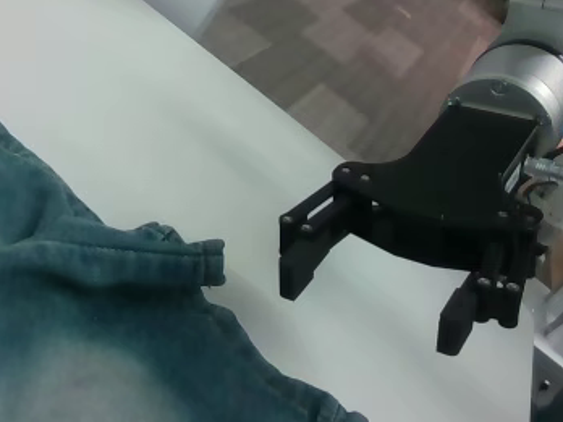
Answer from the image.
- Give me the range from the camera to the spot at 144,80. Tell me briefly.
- Looks like 0.681 meters.
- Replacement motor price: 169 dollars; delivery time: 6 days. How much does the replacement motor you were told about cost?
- The replacement motor costs 169 dollars.
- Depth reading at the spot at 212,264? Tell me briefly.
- Around 0.465 meters.
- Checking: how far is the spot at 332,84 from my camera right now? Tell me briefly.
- The depth is 3.058 meters.
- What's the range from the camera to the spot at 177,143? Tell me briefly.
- Depth: 0.630 meters.
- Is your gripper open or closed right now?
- It is open.
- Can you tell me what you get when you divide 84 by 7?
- 84 divided by 7 is 12.
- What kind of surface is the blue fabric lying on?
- It is lying on a smooth white tabletop.
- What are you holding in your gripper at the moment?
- Nothing.
